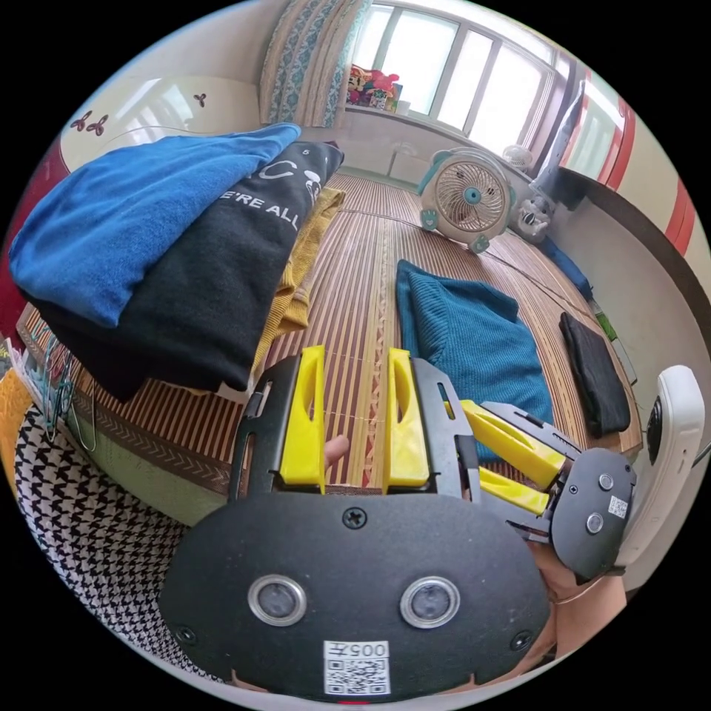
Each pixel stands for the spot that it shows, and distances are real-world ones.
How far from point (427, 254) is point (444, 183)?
29.5 cm

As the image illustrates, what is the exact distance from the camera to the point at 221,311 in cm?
9.5

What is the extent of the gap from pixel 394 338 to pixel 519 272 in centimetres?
76.8

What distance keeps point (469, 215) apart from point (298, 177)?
66.3cm

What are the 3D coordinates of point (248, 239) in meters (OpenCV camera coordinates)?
(-0.073, -0.081, 0.115)

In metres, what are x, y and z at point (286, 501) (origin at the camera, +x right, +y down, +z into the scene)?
(-0.020, 0.040, 0.050)

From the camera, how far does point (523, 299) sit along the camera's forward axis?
20.94 inches

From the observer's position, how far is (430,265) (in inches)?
18.96

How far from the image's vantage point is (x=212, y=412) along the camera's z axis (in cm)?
22.5

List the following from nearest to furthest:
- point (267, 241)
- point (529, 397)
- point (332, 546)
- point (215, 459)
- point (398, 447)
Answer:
point (332, 546)
point (398, 447)
point (267, 241)
point (215, 459)
point (529, 397)

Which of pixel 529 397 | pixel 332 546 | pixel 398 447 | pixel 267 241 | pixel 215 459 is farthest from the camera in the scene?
pixel 529 397

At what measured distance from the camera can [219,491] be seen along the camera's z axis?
183 mm

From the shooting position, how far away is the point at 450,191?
0.507m

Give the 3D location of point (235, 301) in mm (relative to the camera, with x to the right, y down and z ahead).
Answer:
(-69, -33, 104)

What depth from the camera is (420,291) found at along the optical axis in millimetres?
336

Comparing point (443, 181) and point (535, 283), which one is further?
point (535, 283)

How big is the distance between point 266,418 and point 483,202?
0.828 m

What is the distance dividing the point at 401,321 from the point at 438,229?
1.662 ft

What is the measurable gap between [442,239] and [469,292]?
36.1 centimetres

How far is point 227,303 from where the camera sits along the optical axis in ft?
0.324

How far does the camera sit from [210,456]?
7.84 inches

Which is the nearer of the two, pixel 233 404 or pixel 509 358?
pixel 233 404

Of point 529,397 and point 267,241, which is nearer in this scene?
point 267,241
